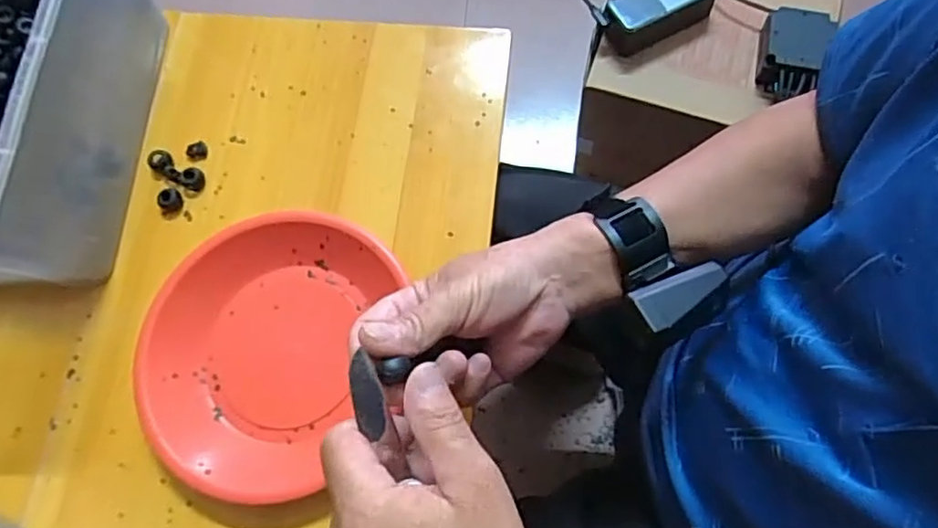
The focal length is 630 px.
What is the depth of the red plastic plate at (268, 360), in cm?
45.9
